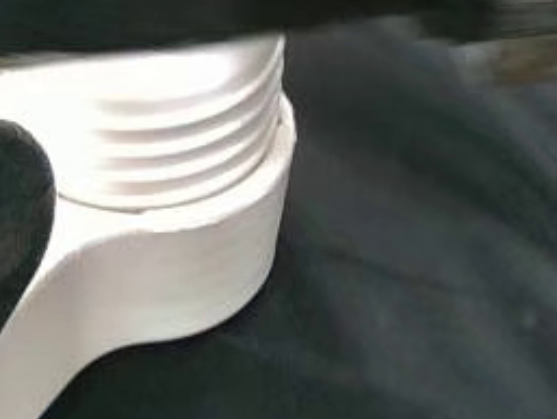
Which of the point at column 295, row 259 and the point at column 137, row 155 is at the greater distance from the camera?
Answer: The point at column 295, row 259.
Can you tell how far the point at column 154, row 404 is from the camera?
Answer: 19.9cm.
Which lies at the greater depth: the point at column 445, row 268 or the point at column 79, row 129?
Answer: The point at column 445, row 268.
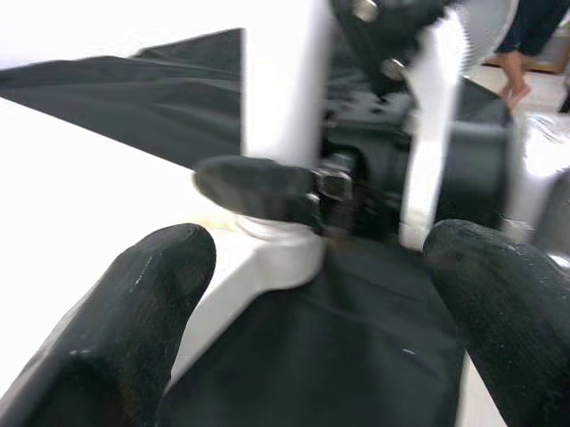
Which of the point at column 492, row 332 and the point at column 408, row 74 is at the greater distance from the camera?
Answer: The point at column 408, row 74.
Can you tell how far the point at column 391, row 309 is from the camera?
Answer: 21.2cm.
Which lies at the greater depth: the point at column 172, row 286 or the point at column 419, row 205?
Answer: The point at column 419, row 205.
